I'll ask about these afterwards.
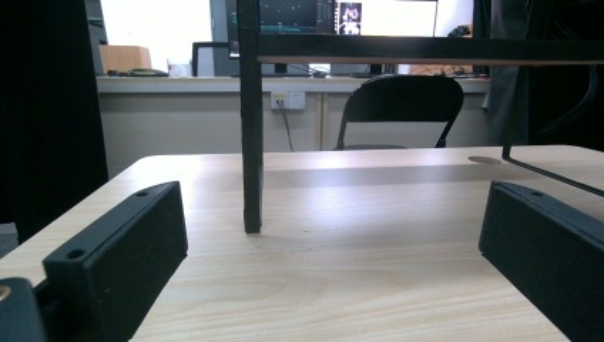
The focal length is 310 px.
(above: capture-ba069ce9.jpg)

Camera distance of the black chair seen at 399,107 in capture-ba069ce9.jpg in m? 1.078
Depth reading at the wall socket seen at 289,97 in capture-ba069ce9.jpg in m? 1.497
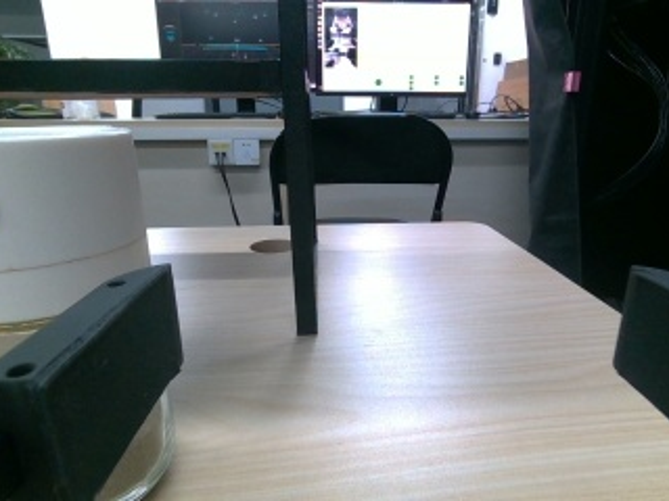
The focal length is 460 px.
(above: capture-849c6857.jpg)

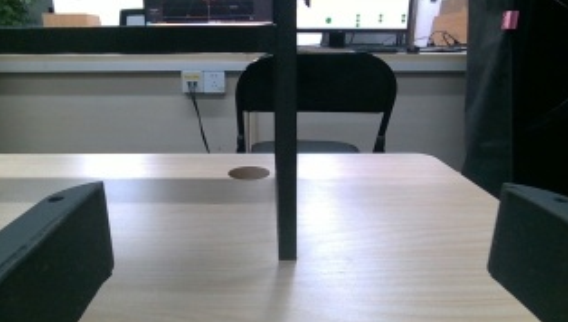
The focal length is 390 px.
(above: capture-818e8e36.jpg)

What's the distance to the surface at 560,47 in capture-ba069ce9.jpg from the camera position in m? 0.275
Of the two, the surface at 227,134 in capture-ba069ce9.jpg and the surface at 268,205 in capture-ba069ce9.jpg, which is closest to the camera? surface at 268,205 in capture-ba069ce9.jpg
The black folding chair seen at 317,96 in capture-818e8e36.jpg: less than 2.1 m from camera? yes
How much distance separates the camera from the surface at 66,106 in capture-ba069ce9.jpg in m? 1.017
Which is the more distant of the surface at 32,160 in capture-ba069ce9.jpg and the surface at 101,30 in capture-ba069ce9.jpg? surface at 101,30 in capture-ba069ce9.jpg
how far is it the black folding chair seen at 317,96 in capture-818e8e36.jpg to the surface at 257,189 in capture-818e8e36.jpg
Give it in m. 0.670
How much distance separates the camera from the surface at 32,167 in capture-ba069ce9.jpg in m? 1.002
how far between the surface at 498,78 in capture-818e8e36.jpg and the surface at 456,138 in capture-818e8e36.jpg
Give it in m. 0.387
